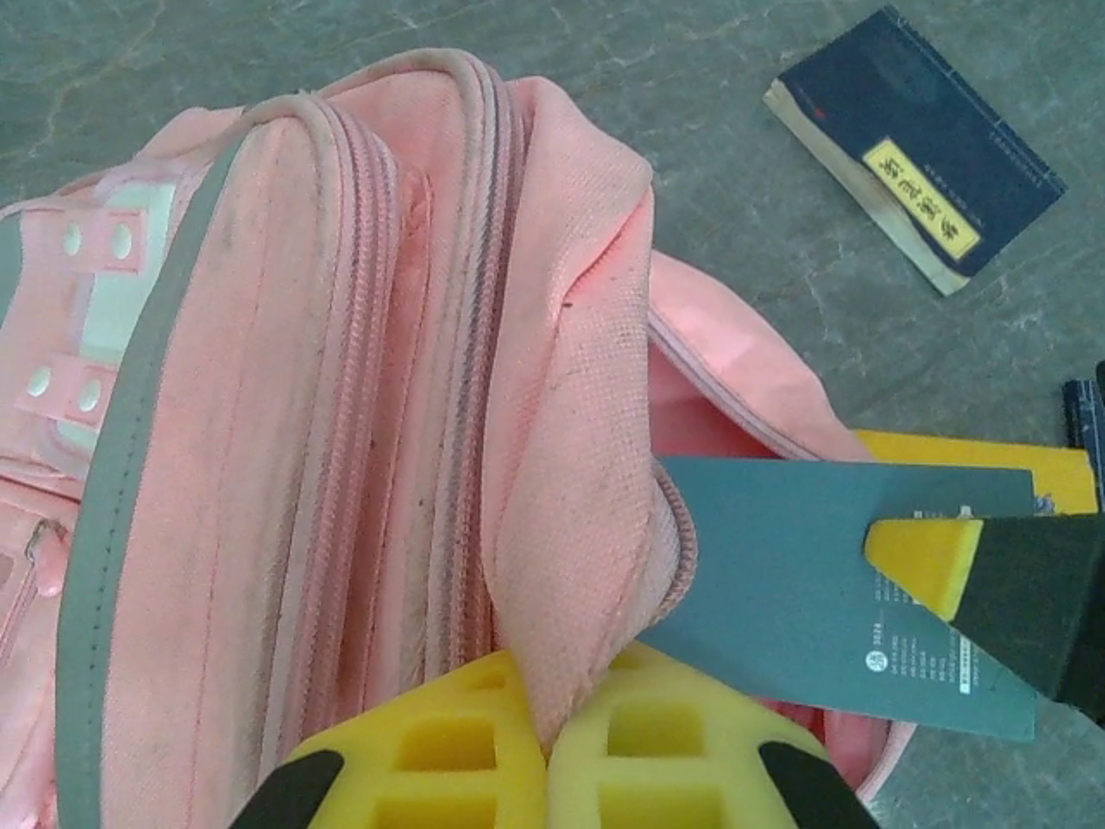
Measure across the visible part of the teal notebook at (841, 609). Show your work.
Physical size ≈ 8.9 cm
Endpoints: (836, 708), (849, 463)
Size in the image = √((849 - 836)² + (708 - 463)²) = 245 px
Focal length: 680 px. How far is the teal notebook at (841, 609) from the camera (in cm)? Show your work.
Distance from the camera = focal length · physical size / size in the image = 680 · 8.9 / 245 = 24.7 cm
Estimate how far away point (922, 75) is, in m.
0.48
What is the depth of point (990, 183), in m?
0.46
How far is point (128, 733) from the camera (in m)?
0.12
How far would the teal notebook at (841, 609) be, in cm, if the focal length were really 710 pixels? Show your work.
Distance from the camera = focal length · physical size / size in the image = 710 · 8.9 / 245 = 25.8 cm
